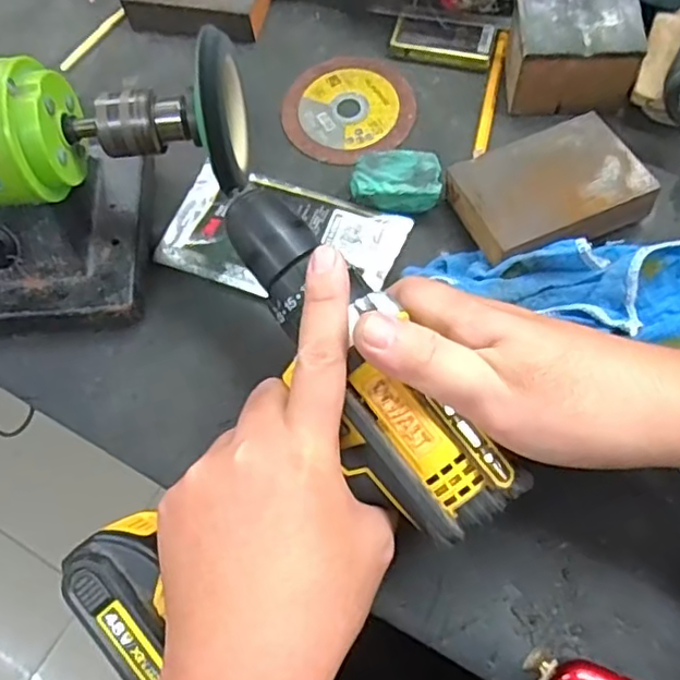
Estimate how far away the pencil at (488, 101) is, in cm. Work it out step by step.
Edge pixels: (503, 29), (479, 156)
Physical size across the line of sight ~ 8.6 cm
Apparent size = sqrt((503 - 479)**2 + (156 - 29)**2) = 129 px
Focal length ~ 660 px
Depth = focal length * physical size / apparent size = 660 * 8.6 / 129 = 44.0 cm
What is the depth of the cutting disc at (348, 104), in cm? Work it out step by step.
Edge pixels: (280, 111), (416, 111)
Physical size across the line of sight ~ 9.3 cm
Apparent size = 416 - 280 = 136 px
Depth = focal length * physical size / apparent size = 660 * 9.3 / 136 = 45.1 cm
